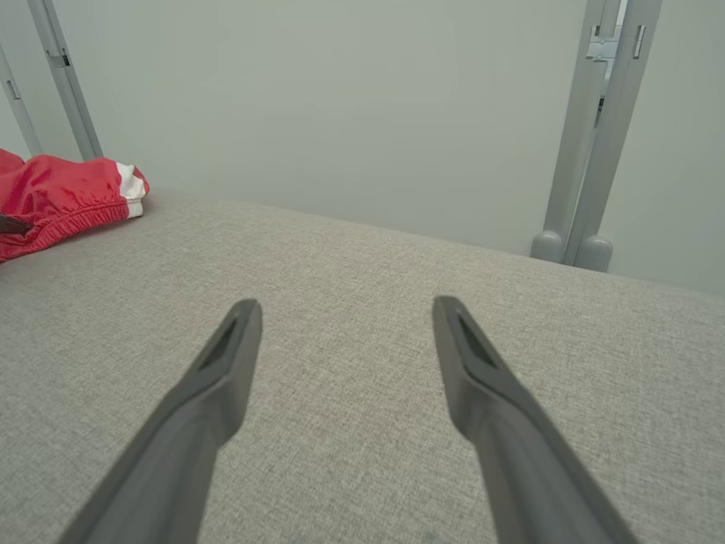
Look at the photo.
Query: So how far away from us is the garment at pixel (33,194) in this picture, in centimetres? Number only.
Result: 33.5
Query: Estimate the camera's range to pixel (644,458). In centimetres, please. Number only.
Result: 17.5
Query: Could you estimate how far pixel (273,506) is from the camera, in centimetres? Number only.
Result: 15.9
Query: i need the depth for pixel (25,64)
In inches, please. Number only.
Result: 29.5
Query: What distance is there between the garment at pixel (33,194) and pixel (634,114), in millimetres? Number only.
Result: 616
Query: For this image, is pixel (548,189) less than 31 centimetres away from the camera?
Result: No
